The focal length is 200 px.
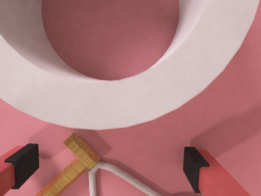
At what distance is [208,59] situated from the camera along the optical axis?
0.214 feet

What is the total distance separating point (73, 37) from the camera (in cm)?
11.2

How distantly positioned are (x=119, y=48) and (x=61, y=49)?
32mm

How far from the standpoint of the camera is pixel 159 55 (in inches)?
4.43

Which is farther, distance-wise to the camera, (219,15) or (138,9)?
(138,9)

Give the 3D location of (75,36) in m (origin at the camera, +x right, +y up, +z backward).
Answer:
(-0.031, 0.034, -0.112)

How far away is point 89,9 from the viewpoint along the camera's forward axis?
0.111 metres

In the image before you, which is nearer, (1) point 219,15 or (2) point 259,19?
(1) point 219,15

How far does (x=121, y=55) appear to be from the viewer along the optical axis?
113 millimetres

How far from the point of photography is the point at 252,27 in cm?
11.1

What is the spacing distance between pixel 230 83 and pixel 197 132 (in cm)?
3.3

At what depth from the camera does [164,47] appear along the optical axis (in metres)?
0.112

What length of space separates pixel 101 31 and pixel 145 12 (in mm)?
26

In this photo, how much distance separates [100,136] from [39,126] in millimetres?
36

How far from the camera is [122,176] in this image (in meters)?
0.116

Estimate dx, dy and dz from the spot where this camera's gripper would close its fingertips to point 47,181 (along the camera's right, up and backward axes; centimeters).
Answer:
(-3.9, -1.6, -0.6)

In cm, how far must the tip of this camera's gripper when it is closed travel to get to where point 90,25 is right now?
7.5

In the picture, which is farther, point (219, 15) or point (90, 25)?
point (90, 25)

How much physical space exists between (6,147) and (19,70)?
0.243 ft

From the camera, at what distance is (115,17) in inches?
4.36

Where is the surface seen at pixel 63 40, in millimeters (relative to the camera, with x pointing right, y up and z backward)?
(-38, 32, -112)

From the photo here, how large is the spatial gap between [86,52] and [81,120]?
2.23 inches

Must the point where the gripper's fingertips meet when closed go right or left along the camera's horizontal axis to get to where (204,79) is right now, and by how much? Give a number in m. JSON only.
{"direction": "right", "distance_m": 0.035}

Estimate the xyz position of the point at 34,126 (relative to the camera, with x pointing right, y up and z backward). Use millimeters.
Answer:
(-56, -16, -117)
